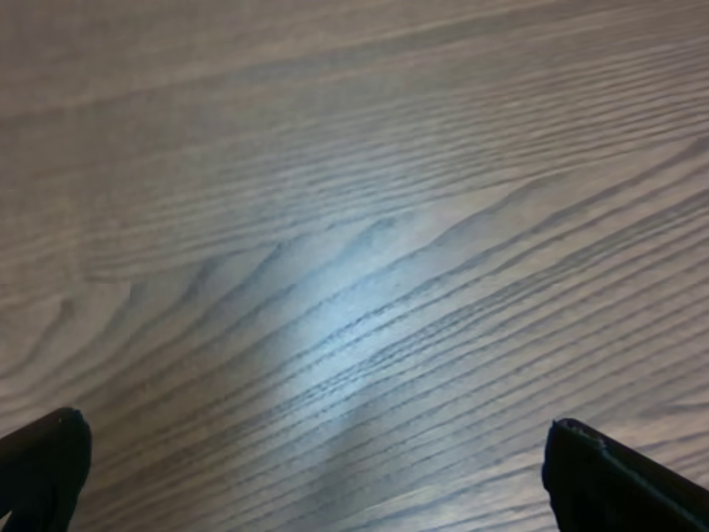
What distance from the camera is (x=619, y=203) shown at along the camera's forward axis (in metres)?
0.247

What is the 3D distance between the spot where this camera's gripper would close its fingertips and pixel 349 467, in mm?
118

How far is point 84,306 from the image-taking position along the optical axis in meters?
0.197

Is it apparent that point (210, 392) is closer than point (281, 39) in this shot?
Yes

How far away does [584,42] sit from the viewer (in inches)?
10.40

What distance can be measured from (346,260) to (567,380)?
115mm

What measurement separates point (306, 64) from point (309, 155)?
1.92 inches

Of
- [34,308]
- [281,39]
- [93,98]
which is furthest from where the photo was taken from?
[281,39]

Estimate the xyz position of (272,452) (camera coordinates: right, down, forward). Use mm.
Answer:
(-34, 78, 197)

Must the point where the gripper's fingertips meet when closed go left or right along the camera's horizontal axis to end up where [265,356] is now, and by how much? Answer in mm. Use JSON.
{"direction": "left", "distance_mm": 31}

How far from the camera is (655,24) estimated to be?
27.4 cm

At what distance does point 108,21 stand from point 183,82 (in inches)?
1.93

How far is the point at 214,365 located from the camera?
0.658 feet

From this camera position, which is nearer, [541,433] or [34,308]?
[34,308]

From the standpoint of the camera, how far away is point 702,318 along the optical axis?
242 millimetres

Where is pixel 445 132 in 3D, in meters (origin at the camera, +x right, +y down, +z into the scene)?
(0.044, -0.066, 0.240)

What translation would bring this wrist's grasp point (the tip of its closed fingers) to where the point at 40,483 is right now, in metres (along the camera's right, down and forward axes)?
(-0.045, 0.003, -0.018)

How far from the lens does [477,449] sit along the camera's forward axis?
21.1 centimetres

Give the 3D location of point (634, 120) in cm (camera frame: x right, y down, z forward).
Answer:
(14.5, -7.6, 25.9)

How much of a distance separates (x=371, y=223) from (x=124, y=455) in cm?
14.4

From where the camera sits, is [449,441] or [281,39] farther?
[281,39]

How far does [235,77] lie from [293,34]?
38 mm

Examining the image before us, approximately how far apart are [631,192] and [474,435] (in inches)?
5.71

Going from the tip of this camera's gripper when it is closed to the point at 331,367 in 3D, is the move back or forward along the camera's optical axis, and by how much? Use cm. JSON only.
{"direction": "forward", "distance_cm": 11.4}

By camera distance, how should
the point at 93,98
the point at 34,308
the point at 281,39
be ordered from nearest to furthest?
the point at 34,308 → the point at 93,98 → the point at 281,39

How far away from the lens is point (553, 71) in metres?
0.257

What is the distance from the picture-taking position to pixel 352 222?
0.732 ft
